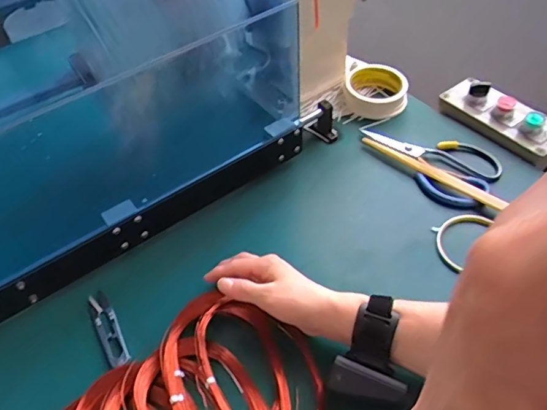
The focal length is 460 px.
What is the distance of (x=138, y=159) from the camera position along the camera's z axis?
65.6 cm

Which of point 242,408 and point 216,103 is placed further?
point 216,103

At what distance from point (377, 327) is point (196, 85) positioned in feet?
1.30

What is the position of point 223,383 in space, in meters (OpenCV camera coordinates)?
(-0.049, 0.176, 0.457)

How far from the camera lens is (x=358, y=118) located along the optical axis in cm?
73.9

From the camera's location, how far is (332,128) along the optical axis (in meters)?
0.70

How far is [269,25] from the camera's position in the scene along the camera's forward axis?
2.117 ft

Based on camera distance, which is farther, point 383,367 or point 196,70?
point 196,70

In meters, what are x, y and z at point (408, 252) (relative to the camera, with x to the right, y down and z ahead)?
(0.165, 0.058, 0.567)

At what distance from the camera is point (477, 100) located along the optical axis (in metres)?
0.72

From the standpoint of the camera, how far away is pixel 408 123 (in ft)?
2.37

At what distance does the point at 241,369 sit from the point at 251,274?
0.10m

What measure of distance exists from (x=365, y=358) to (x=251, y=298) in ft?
0.39

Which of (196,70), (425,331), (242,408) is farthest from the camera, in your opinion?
(196,70)

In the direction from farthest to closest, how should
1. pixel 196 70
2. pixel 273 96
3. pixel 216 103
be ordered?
1. pixel 273 96
2. pixel 216 103
3. pixel 196 70

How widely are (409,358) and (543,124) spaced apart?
0.43 meters

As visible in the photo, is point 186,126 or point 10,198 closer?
point 186,126

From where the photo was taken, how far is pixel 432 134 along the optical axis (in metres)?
0.72

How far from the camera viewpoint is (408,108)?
29.06 inches

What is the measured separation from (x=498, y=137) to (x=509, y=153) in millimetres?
35

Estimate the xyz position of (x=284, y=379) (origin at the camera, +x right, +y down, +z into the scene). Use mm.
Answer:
(10, 169, 453)

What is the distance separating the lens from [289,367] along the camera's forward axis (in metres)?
0.46

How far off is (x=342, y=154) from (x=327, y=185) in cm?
5.4
